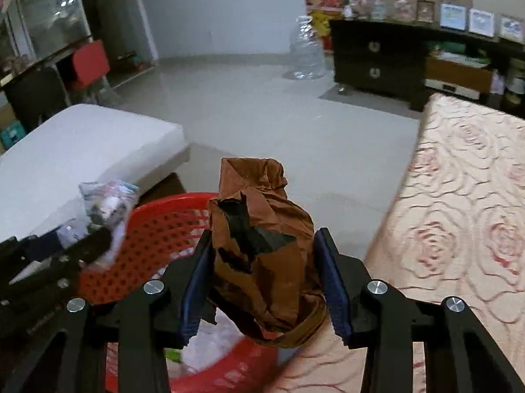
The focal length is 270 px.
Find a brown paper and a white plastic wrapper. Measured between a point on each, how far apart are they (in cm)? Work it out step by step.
Brown paper: at (266, 281), depth ≈ 9.9 cm
White plastic wrapper: at (213, 342), depth ≈ 23.4 cm
Difference across the image ≈ 14.3 cm
Depth difference = 23.4 - 9.9 = 13.5 cm
Straight-line distance = √(difference across the image² + depth difference²) = √(14.3² + 13.5²) = 19.7 cm
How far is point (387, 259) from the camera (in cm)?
23.4
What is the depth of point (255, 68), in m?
2.122
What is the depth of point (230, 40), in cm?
232.3
